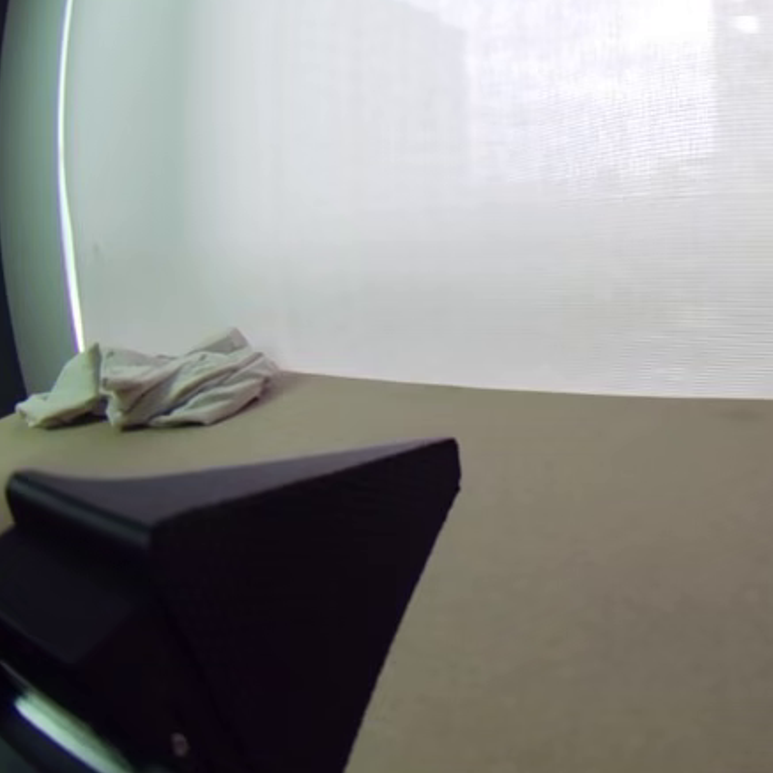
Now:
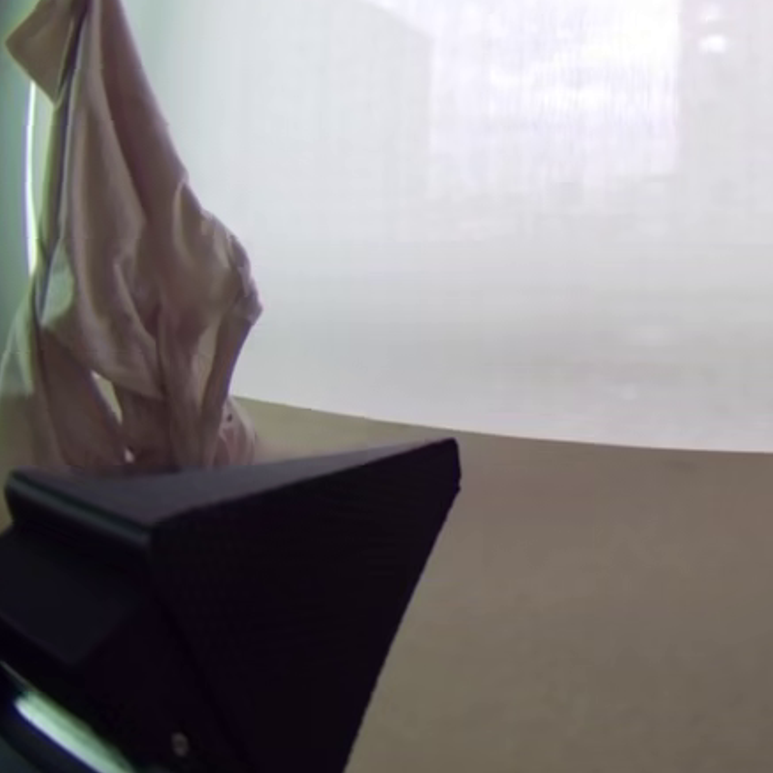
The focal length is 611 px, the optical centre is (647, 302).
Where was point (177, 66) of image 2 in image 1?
[211, 74]
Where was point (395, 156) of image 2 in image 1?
[432, 150]
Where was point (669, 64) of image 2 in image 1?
[704, 46]
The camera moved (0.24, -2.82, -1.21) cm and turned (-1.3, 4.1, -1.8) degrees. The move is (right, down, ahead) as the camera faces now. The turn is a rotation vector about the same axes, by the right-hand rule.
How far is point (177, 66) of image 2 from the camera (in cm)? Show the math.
Same point in image 1: (211, 74)
Lens distortion: too large to triangulate
Depth ~ 63.3 cm
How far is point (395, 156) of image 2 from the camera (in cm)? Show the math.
Same point in image 1: (432, 150)
Lens distortion: too large to triangulate
Depth ~ 61.7 cm
